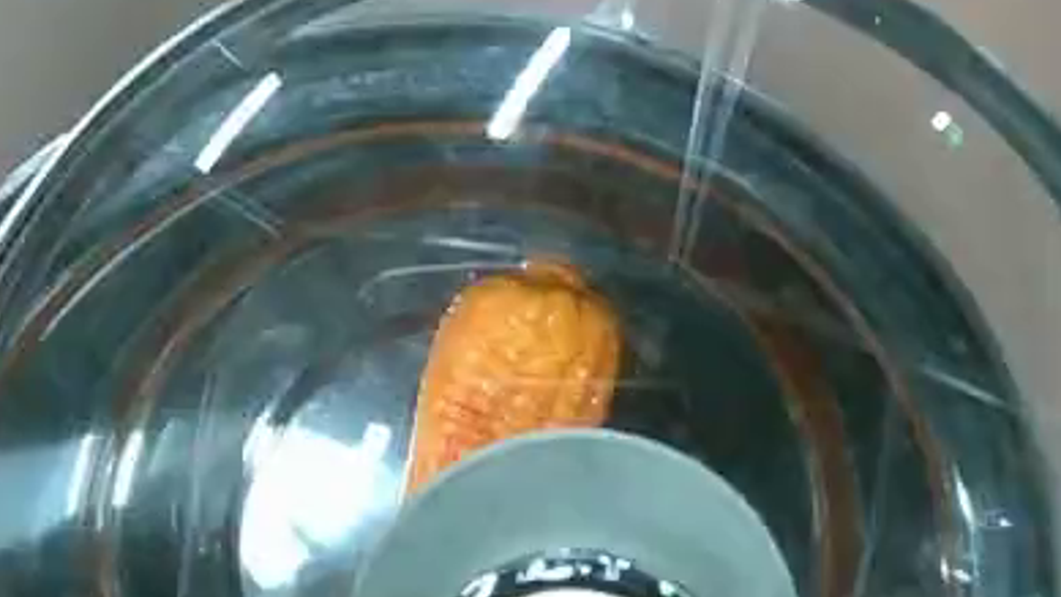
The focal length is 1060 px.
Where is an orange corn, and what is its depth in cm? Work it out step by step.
Position in the image: (522, 358)
Edges: (417, 395), (620, 323)
Size in pixels = sqrt((620 - 417)^2 + (395 - 323)^2) = 215 px
True size ≈ 4.8 cm
Distance = focal length * true size / size in pixels = 1060 * 4.8 / 215 = 23.7 cm
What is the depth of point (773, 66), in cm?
33.4
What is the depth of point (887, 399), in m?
0.21
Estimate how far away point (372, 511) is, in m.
0.26
